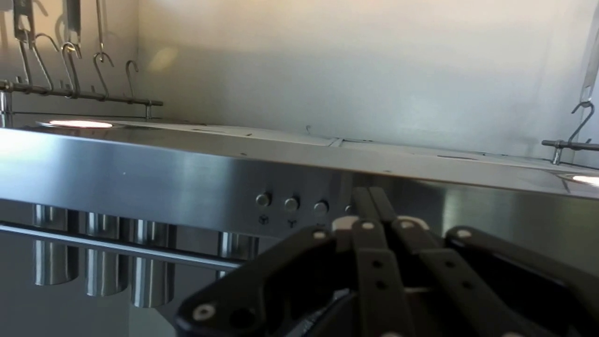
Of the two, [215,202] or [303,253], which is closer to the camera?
[303,253]

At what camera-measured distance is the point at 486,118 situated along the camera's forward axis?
2.241ft

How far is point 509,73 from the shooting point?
0.672 meters

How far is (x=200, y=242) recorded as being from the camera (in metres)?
0.271

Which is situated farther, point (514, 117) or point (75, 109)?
point (514, 117)

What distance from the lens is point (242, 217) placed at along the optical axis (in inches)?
9.02

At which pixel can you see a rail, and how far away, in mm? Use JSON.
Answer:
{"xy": [117, 250], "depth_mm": 270}

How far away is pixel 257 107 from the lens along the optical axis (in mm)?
748

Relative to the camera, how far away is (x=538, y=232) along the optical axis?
206 millimetres

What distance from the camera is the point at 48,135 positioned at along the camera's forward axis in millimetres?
239

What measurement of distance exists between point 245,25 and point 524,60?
565 mm

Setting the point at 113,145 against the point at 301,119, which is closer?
the point at 113,145

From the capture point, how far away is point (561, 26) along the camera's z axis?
0.653 metres

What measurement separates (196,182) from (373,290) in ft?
0.560

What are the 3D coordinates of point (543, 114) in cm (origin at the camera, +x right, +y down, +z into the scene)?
(46.7, -10.7, 66.5)

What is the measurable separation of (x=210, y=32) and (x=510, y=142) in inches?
26.08

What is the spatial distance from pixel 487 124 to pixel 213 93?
22.61 inches

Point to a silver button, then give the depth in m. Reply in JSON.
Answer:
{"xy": [264, 199], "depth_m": 0.220}

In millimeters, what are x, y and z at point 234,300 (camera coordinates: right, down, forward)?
(-18, 34, 89)
